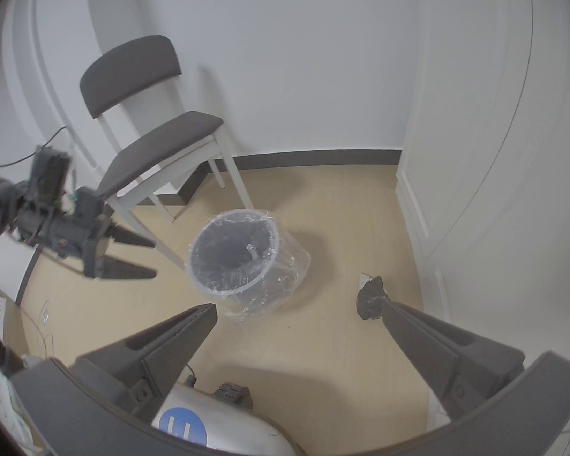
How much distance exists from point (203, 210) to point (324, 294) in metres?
0.700

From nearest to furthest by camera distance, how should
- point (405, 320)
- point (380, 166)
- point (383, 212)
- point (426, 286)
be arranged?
point (405, 320)
point (426, 286)
point (383, 212)
point (380, 166)

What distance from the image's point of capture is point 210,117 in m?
0.443

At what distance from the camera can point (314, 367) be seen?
416mm

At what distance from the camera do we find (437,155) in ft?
1.115

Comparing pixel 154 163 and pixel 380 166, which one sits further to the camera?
pixel 380 166

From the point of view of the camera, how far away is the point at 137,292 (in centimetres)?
65.4

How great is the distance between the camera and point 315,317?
0.498m

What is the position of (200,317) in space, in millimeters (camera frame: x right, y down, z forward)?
(-41, 43, 78)

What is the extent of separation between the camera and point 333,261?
0.591m

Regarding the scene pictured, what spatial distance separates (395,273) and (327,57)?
826 millimetres

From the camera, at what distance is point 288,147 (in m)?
0.873

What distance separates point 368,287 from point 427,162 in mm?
381

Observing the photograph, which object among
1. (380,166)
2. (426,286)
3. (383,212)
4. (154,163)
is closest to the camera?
(154,163)

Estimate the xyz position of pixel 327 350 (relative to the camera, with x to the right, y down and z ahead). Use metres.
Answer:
(0.113, 0.338, 0.437)

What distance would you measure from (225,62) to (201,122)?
0.429m

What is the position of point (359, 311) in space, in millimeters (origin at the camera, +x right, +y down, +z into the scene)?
(164, 187, 364)

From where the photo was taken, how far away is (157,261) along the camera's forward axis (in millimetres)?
734

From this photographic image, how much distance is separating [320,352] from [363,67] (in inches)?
38.78

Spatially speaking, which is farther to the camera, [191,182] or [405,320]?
[191,182]

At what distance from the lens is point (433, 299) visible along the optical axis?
36.8 centimetres

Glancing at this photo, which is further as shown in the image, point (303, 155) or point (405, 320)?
point (303, 155)

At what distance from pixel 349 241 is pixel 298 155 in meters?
0.537
